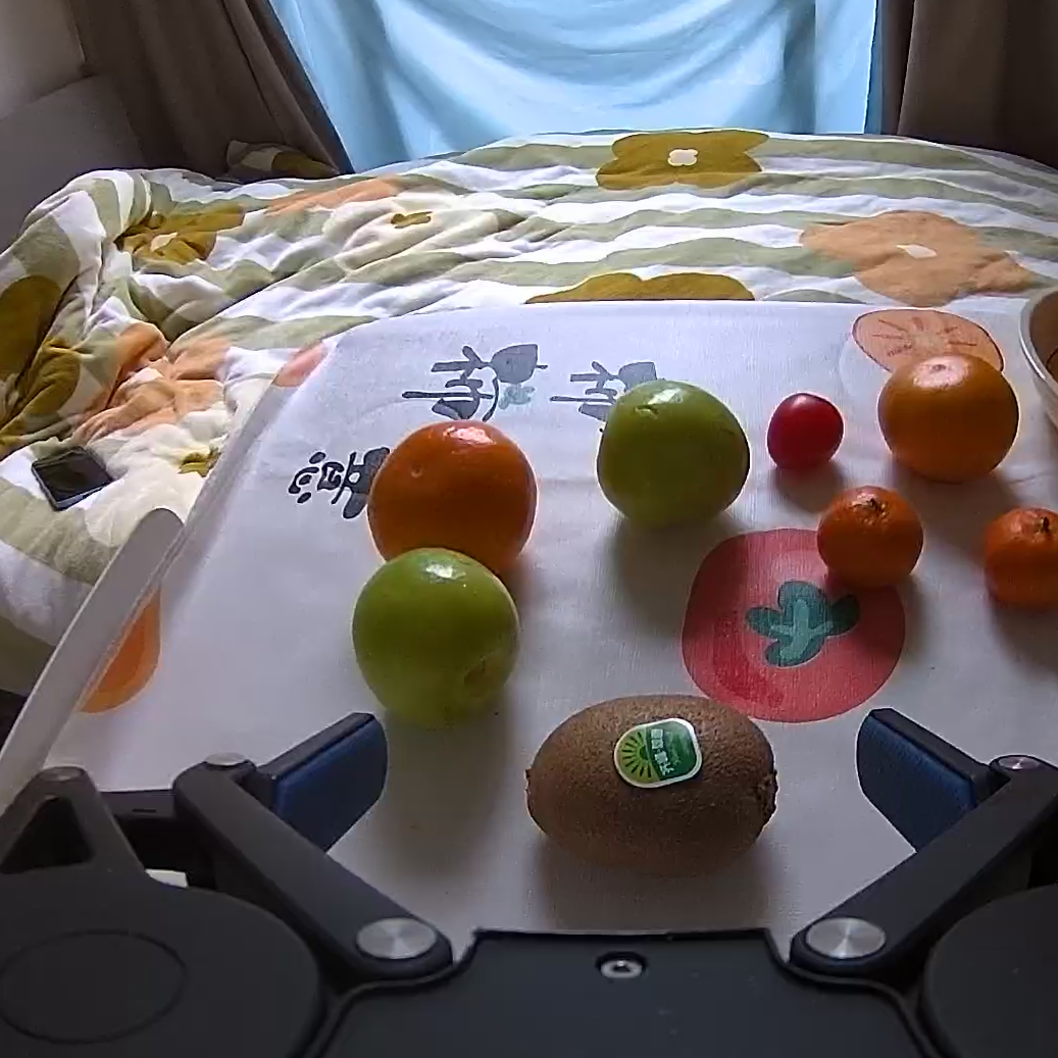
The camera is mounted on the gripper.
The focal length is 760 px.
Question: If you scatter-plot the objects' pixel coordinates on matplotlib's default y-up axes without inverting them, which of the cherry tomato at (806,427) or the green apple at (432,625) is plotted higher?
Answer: the green apple

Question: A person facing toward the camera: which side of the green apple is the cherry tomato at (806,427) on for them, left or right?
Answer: left

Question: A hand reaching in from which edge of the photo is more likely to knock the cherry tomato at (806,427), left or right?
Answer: right

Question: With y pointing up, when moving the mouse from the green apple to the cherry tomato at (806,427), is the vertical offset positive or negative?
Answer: positive

